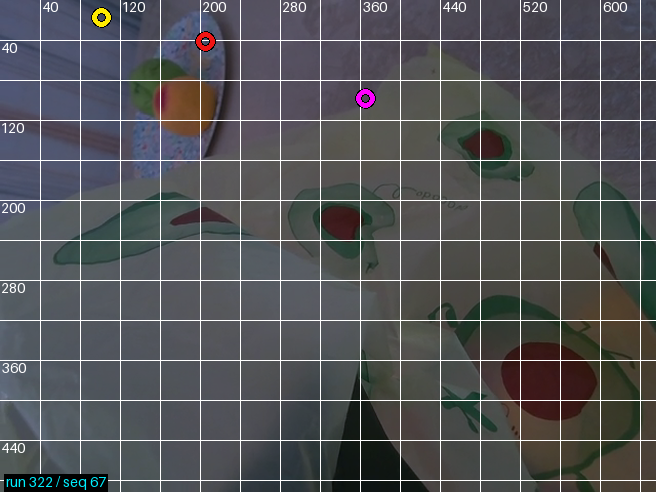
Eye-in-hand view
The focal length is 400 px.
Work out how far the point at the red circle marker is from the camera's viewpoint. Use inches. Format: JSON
{"result_in": 19.5}

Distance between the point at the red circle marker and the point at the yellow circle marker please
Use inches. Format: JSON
{"result_in": 13.4}

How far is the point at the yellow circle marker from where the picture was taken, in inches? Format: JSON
{"result_in": 27.2}

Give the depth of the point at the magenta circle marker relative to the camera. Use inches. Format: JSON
{"result_in": 12.1}

